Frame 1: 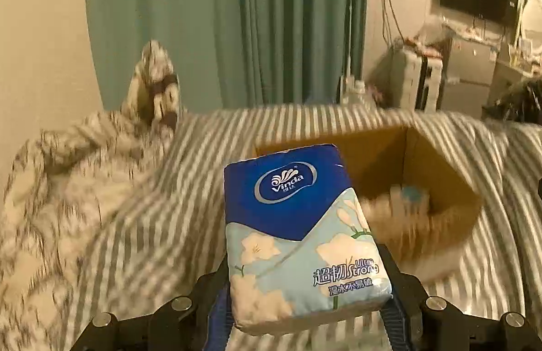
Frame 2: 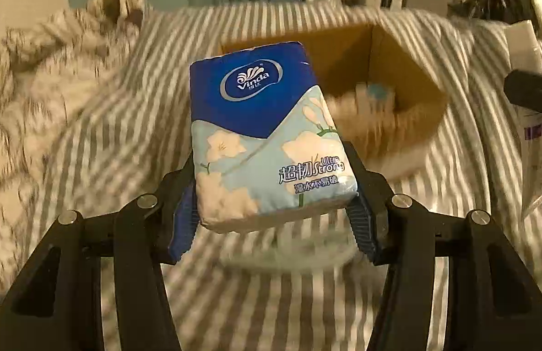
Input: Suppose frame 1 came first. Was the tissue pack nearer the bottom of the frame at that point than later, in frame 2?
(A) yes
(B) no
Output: (A) yes
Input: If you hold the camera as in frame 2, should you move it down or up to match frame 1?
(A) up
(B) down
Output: (A) up
